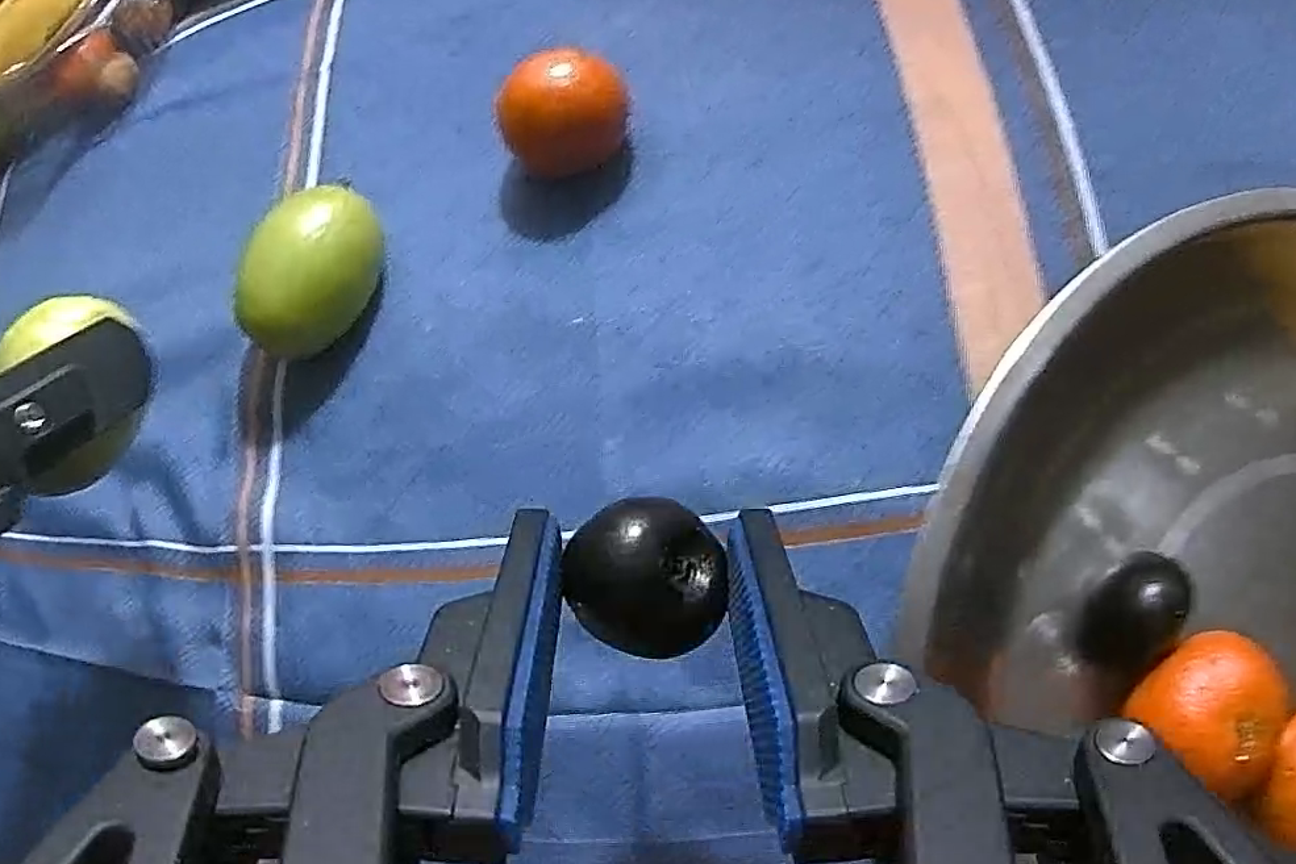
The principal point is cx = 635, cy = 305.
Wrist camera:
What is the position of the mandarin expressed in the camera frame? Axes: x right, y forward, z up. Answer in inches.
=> (-0.7, 8.0, 2.2)
